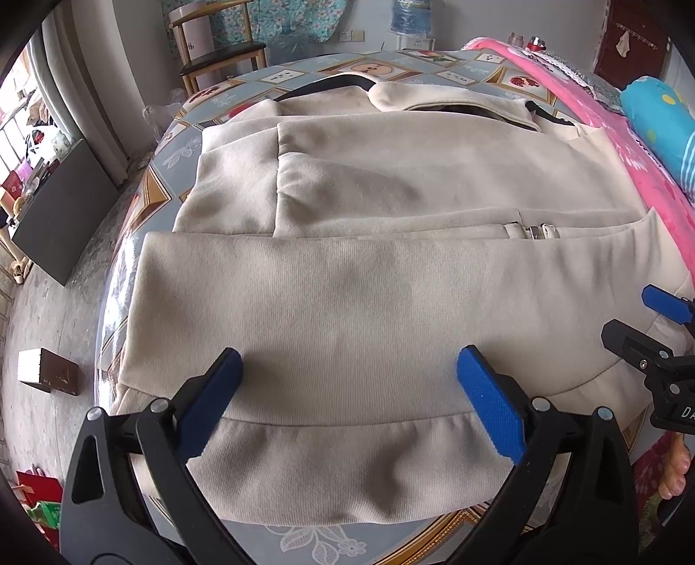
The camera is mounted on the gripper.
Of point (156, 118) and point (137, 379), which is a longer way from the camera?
point (156, 118)
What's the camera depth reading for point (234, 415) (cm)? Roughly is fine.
10
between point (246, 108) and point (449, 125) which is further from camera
point (246, 108)
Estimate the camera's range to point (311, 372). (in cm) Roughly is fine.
11
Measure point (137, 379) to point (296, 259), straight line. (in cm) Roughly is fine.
10
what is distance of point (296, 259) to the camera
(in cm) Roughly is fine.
12
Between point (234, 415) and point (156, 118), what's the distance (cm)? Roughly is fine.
150
